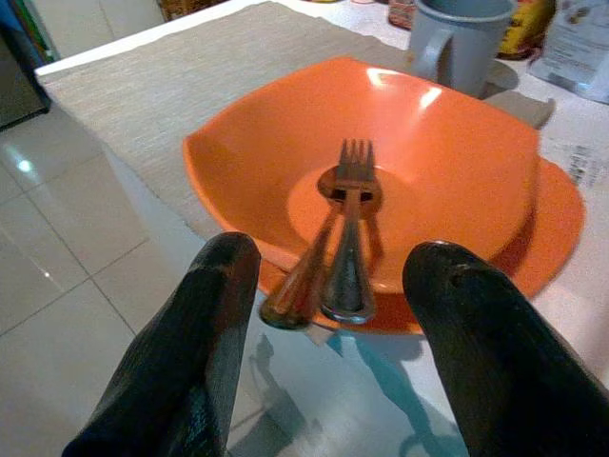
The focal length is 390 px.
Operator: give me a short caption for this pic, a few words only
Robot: fork and spoon in an orange bowl
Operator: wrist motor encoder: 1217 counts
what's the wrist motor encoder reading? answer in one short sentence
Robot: the wrist motor encoder reads 1217 counts.
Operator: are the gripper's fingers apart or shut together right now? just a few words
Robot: open, fingers apart
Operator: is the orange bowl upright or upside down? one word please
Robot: upright
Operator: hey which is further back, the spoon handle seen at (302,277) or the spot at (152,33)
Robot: The spot at (152,33)
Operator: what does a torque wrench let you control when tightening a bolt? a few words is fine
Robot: how much torque is applied
